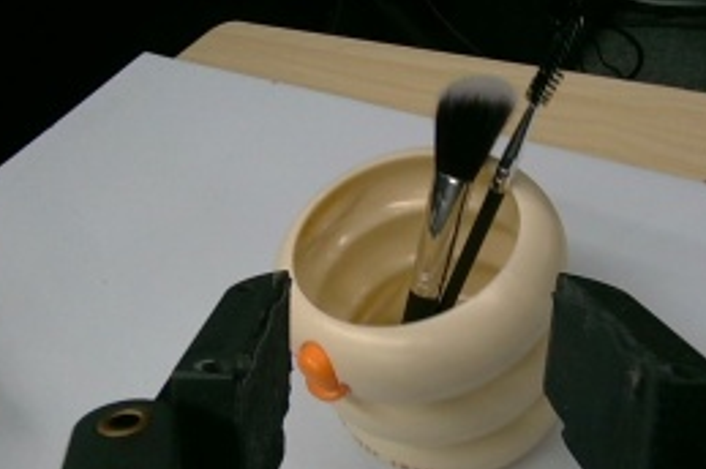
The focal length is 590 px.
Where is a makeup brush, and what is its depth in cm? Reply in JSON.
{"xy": [475, 102], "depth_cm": 19.0}
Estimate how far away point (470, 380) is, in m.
0.18
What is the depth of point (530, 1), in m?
1.31
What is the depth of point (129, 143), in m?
0.50
